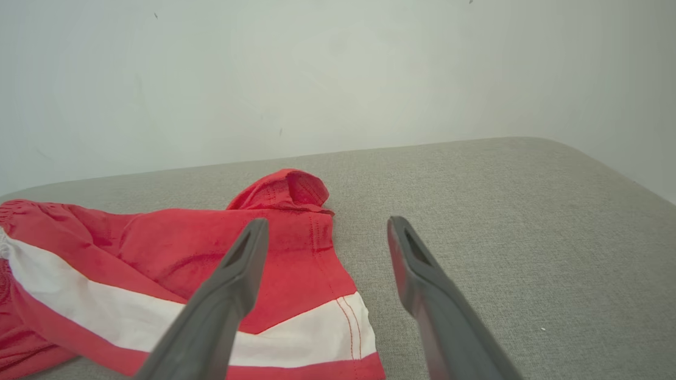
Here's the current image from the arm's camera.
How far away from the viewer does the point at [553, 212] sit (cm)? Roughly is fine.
Close to 28 cm.

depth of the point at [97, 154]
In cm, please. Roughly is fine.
It's roughly 70 cm from the lens.

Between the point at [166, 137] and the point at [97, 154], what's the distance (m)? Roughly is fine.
Around 0.19 m.

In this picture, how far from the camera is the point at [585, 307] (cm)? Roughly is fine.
Depth: 19 cm.

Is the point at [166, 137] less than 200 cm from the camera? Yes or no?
yes

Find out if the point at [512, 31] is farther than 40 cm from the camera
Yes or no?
yes

